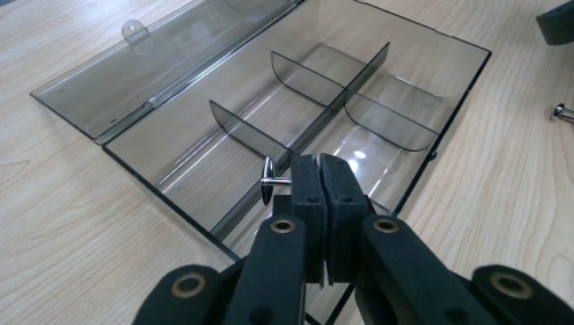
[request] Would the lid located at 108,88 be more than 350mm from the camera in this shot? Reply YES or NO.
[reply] NO
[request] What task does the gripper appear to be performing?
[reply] It appears to be handling a small metal object over a compartmented box, perhaps to place it inside.
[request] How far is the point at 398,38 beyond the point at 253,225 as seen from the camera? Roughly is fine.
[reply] 46mm
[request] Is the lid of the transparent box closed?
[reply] No, it is open.
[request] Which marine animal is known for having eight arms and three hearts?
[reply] The octopus has eight arms and three hearts.
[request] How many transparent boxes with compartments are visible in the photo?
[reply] One box.
